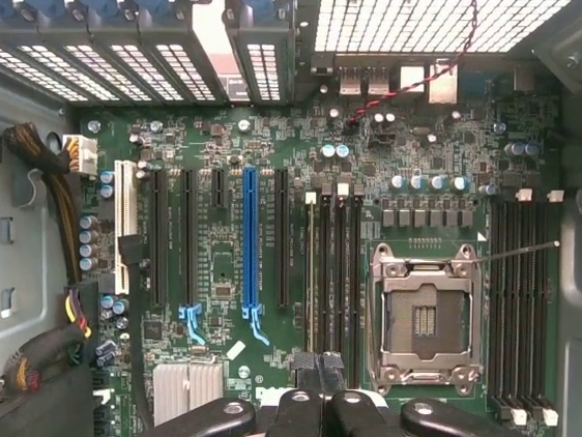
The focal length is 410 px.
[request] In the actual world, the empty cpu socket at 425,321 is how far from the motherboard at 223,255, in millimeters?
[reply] About 142 mm
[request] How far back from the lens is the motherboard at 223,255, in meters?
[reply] About 0.274 m
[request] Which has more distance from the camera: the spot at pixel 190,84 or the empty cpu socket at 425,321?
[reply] The empty cpu socket at 425,321
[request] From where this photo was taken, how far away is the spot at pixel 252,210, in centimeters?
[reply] About 26.4 cm
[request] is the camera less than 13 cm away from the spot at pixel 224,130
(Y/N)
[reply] N
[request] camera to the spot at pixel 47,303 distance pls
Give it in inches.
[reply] About 9.8 in
